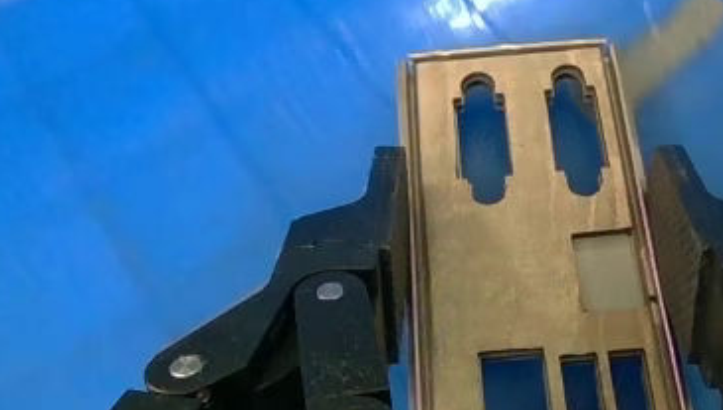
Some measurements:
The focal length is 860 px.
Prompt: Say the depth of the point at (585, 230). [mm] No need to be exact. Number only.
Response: 172

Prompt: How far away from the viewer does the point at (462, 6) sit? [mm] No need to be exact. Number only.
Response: 220

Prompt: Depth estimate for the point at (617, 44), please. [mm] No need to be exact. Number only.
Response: 210

